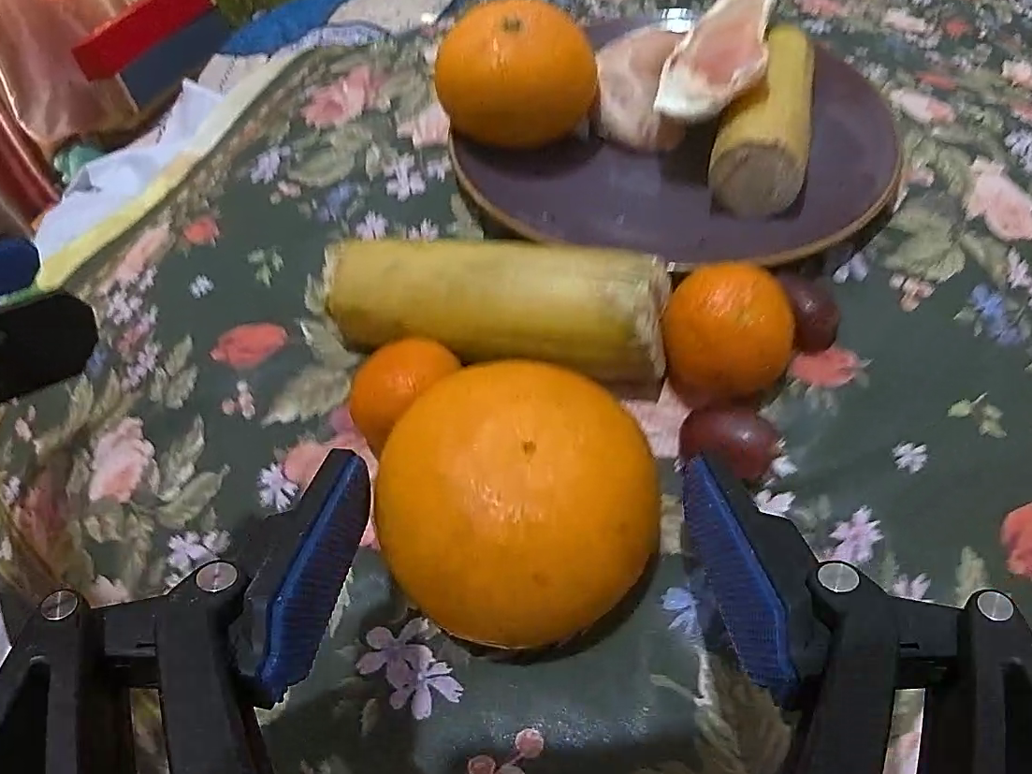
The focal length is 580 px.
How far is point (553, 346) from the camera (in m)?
0.154
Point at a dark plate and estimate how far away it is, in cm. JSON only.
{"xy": [850, 178], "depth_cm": 19.2}
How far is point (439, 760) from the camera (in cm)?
10.0
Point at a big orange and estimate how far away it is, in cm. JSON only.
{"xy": [517, 505], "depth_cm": 10.1}
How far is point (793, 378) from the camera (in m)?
0.152
